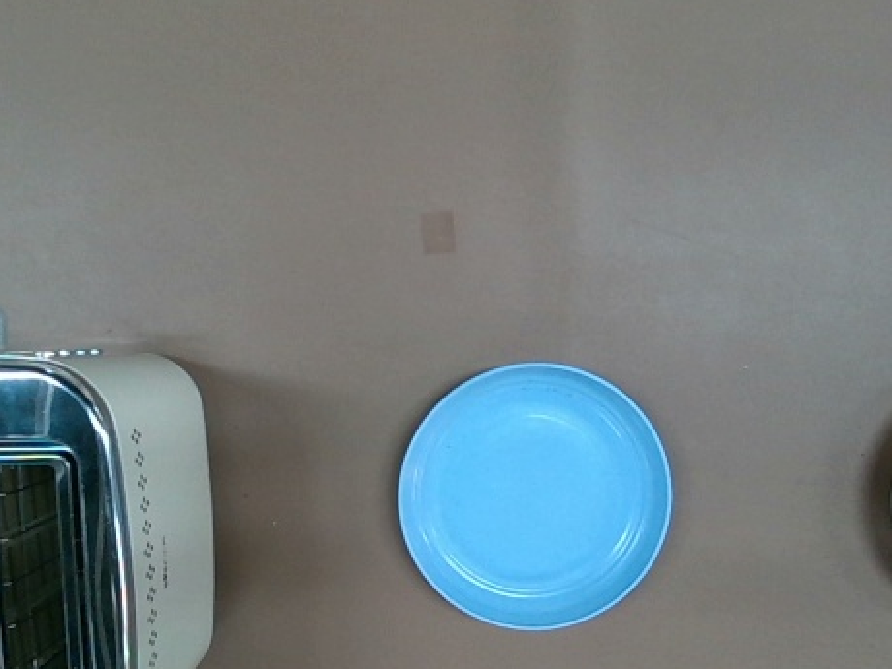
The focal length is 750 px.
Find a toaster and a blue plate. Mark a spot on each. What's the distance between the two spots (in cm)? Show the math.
Toaster: pixel (70, 450), depth ≈ 38.9 cm
Blue plate: pixel (536, 476), depth ≈ 56.3 cm
Gap across the image ≈ 27.4 cm
Depth gap = 56.3 − 38.9 = 17.4 cm
Total distance = √(gap across the image² + depth gap²) = √(27.4² + 17.4²) = 32.5 cm
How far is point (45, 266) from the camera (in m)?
0.56
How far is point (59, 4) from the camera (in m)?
0.54
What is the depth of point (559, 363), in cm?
56.0
